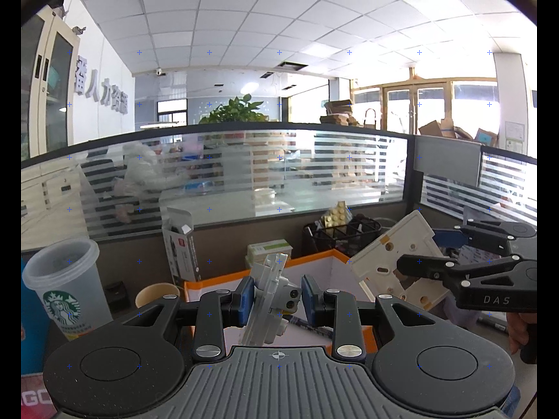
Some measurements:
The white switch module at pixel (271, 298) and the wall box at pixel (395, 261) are 12.2 centimetres apart.
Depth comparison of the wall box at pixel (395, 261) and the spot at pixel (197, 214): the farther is the spot at pixel (197, 214).
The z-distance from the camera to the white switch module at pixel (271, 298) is 13.1 centimetres.
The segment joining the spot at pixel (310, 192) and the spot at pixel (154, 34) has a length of 333.1 centimetres.
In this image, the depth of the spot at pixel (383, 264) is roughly 19.5 centimetres.
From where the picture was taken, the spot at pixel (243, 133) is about 48.3 centimetres away.
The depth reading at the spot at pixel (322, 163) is 57.4 centimetres.
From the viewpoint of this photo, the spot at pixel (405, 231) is 19.1 centimetres away.
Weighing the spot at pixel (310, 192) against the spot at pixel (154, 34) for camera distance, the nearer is the spot at pixel (310, 192).
